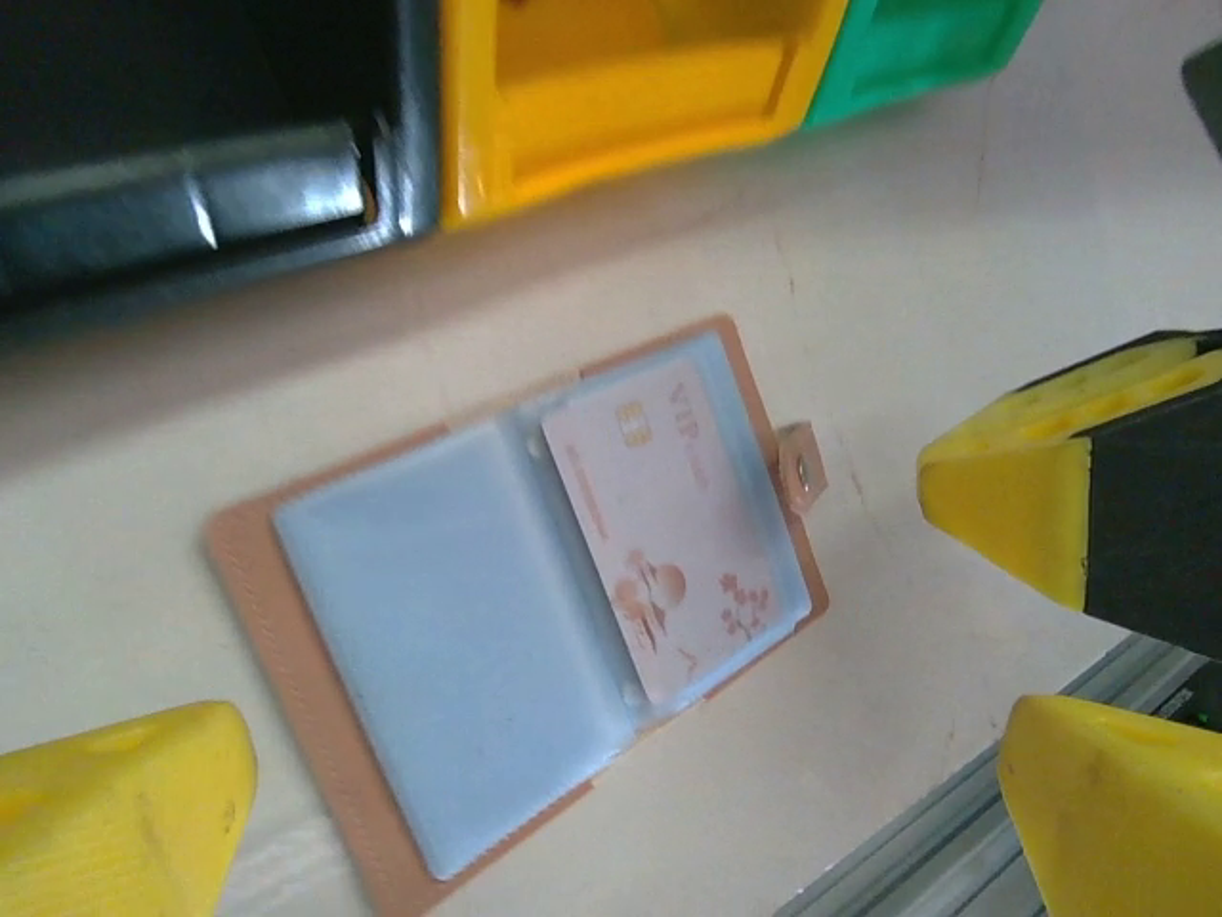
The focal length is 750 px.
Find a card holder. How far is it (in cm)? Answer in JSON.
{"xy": [417, 583], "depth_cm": 17.6}
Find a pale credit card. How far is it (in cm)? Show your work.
Pixel: (638, 449)
Edges: (614, 384), (722, 662)
Apparent span = sqrt((722 - 614)**2 + (662 - 384)**2) = 298 px
Real span ~ 8.7 cm
Depth = focal length * real span / apparent span = 750 * 8.7 / 298 = 21.9 cm
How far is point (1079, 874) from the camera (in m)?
0.079
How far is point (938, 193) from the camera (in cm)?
30.4
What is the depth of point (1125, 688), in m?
0.356
